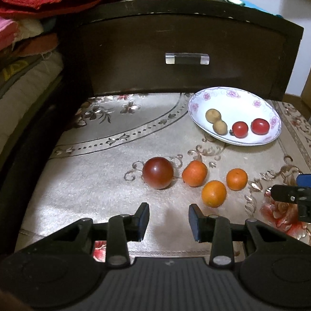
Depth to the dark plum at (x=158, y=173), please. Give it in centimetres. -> ~21.6 centimetres.
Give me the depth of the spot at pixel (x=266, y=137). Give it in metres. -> ~0.267 metres.
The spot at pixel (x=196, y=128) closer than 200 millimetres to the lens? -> No.
